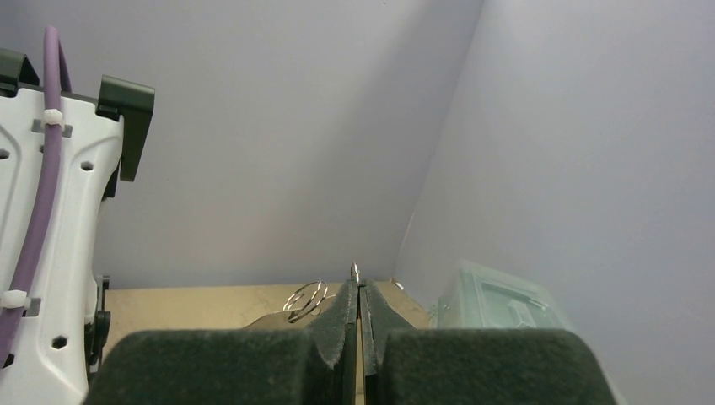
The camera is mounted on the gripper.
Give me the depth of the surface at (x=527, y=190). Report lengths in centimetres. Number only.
81.6

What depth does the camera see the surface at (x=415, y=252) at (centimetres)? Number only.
108.3

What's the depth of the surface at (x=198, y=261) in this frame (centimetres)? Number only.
80.2

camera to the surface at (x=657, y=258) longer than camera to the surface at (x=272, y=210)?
nope

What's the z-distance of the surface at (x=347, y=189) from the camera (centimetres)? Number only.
94.7

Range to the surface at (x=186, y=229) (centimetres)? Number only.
76.4

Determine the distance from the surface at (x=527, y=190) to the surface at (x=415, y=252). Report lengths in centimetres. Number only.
38.3

